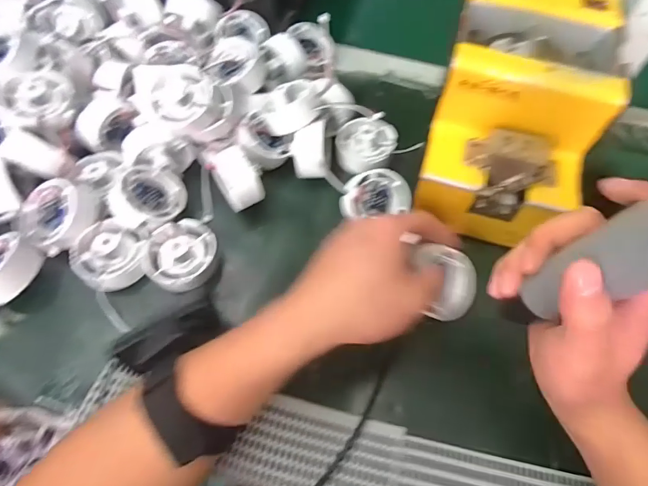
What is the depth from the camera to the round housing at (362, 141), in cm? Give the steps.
Edge pixels: (334, 145), (397, 145)
Actual span across the view ≈ 6.2 cm
Span in the image = 397 − 334 = 63 px
Focal length ≈ 430 px
Depth = focal length × actual span / span in the image = 430 × 6.2 / 63 = 42.3 cm
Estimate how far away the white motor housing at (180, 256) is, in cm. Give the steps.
Edge pixels: (143, 256), (219, 256)
Actual span across the view ≈ 6.3 cm
Span in the image = 219 − 143 = 76 px
Depth = focal length × actual span / span in the image = 430 × 6.3 / 76 = 35.6 cm
